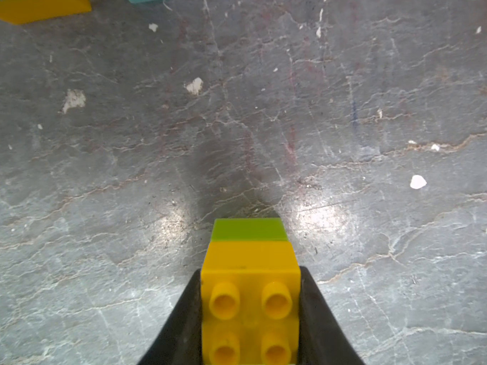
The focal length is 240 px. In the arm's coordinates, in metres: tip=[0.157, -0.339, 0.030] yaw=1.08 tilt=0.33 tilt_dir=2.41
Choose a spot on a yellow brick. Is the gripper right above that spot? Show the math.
Yellow brick: at (250, 301)
Spot straight below the gripper: (251, 285)
Offset right in the image ≈ -0.003 m
Offset up in the image ≈ 0.011 m (measured in the arm's xy plane; from this camera angle, the point appears below the landing spot)
Image right, in the arm's axes = (cos(yaw), sin(yaw)) = (cos(1.08), sin(1.08)) = (0.471, 0.882)
Image up, in the arm's axes = (-sin(yaw), cos(yaw)) = (-0.882, 0.471)
Move = offset right × image right + offset up × image up = -0.003 × (0.471, 0.882) + 0.011 × (-0.882, 0.471) = (-0.011, 0.003) m
New position = tip + move = (0.157, -0.339) + (-0.011, 0.003) = (0.146, -0.336) m
Length of the move = √((-0.011)² + 0.003²) = 0.011 m
Lined up (within 0.02 m)? 0.011 < 0.02, so yes
